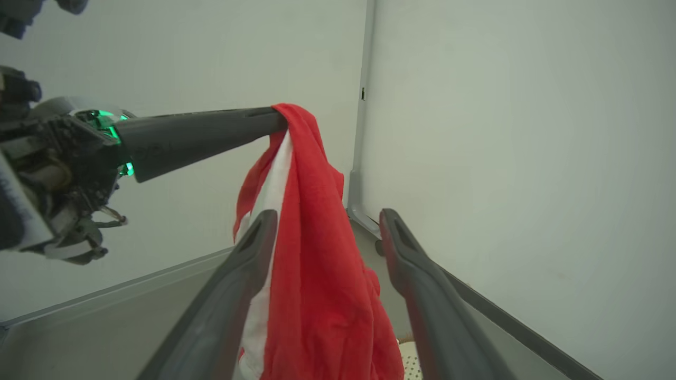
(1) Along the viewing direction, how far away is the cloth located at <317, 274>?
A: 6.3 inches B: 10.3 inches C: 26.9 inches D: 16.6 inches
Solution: A
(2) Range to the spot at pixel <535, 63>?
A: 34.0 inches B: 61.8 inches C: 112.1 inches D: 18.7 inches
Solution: D
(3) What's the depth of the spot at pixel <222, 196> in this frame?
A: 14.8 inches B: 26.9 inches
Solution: B
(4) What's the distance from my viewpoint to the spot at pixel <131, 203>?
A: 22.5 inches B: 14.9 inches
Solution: A
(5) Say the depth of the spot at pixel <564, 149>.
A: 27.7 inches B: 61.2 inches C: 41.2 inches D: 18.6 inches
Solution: D
